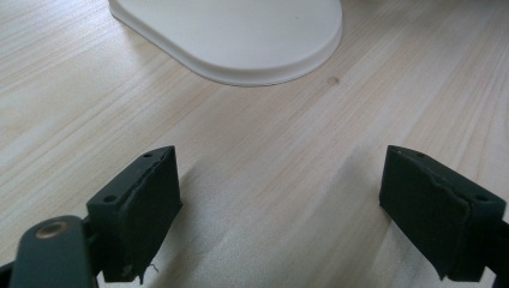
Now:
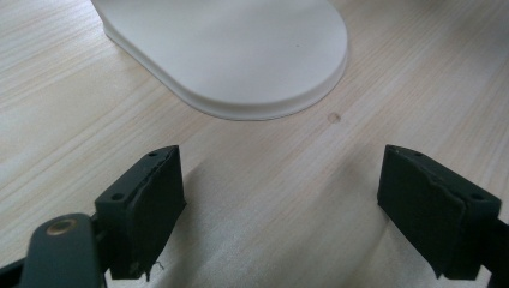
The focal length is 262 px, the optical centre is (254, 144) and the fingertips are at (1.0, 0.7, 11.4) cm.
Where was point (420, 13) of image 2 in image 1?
out of view
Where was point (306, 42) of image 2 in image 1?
[305, 14]
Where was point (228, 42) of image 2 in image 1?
[232, 16]
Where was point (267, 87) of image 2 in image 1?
[271, 54]
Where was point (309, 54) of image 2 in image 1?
[308, 25]
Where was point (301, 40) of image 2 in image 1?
[300, 12]
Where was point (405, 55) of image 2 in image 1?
[394, 25]
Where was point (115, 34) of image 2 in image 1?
[123, 13]
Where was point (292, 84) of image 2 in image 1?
[294, 51]
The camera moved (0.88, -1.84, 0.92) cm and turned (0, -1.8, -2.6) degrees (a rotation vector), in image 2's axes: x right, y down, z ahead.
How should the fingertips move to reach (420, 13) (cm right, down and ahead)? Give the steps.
Match in image 1: out of view, so can't triangulate
Depth ≈ 16.4 cm
Right of the camera = (x - centre x) × depth / focal length = (420 - 254) × 16.4 / 262 = 10.4 cm
Down from the camera = (y - centre y) × depth / focal length = (13 - 144) × 16.4 / 262 = -8.2 cm
Offset = (right, down, depth) - fingertips = (10.4, -8.2, 16.4) - (1.0, 0.7, 11.4) = (9.4, -8.9, 5.0) cm
Would the fingertips close on that exact spot? no
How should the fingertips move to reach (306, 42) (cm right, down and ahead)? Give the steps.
Match in image 1: (305, 14)
Lens distortion: small
Corrected for the turn = (305, 14) rotated by (0, 1.8, 2.6) degrees = (320, 16)
Parallax in y = 16 - 42 = -26 px
Pixels from centre = 16 - 144 = -128 px
Depth = (focal length × move down - pixels from centre × move ahead) / parallax = (262 × (-1.84) - (-128) × 0.92) / (-26) = (-482.08 - (-117.76)) / (-26) = -364.32 / (-26) = 14.0 cm
Right of the camera = (x - centre x) × depth / focal length = (306 - 254) × 14.0 / 262 = 2.8 cm
Down from the camera = (y - centre y) × depth / focal length = (42 - 144) × 14.0 / 262 = -5.5 cm
Offset = (right, down, depth) - fingertips = (2.8, -5.5, 14.0) - (1.0, 0.7, 11.4) = (1.8, -6.2, 2.6) cm
Would the fingertips close on that exact spot? no
